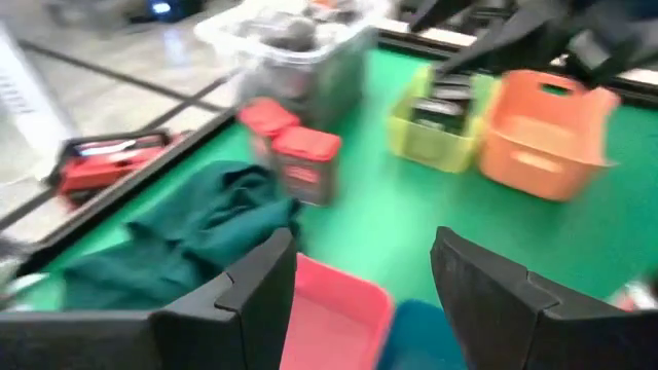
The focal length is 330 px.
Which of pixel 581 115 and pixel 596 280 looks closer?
pixel 596 280

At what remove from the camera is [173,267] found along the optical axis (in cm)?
30.6

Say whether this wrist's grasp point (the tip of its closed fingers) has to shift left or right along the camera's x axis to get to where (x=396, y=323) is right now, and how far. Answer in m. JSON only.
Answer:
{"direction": "right", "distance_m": 0.044}

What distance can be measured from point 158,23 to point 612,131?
13.602ft

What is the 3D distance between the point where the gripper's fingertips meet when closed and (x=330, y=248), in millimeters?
277

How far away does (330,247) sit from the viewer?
38.2 centimetres

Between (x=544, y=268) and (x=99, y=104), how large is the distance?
288.3 centimetres

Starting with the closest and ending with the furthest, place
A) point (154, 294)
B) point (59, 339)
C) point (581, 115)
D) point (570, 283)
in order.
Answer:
point (59, 339)
point (154, 294)
point (570, 283)
point (581, 115)

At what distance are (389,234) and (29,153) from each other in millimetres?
2529

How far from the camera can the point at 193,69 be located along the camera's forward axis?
280.5 cm

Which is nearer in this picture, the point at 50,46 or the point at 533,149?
the point at 533,149

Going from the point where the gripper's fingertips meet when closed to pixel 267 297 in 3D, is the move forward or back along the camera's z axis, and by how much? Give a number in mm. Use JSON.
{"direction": "back", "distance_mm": 37}

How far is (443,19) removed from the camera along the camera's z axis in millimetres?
267

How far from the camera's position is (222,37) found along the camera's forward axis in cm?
42.3

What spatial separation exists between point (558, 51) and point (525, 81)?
35.4 cm

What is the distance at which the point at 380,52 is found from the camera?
759 millimetres

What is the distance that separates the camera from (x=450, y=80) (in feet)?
1.61

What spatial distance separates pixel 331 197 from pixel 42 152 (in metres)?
2.41

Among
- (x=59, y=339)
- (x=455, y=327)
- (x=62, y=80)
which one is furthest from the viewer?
(x=62, y=80)

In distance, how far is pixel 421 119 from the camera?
0.45 m

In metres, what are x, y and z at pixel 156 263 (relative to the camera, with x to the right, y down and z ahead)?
(-0.174, 0.075, 0.328)

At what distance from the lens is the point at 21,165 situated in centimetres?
193.9

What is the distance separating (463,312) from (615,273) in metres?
0.40

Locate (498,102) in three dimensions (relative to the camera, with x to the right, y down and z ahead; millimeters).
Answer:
(235, -122, 469)

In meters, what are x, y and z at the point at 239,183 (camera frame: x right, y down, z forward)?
(-0.108, -0.006, 0.387)

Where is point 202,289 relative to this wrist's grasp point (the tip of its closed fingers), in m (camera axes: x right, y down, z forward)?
(-0.036, 0.001, -0.043)

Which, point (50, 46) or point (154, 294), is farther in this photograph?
point (50, 46)
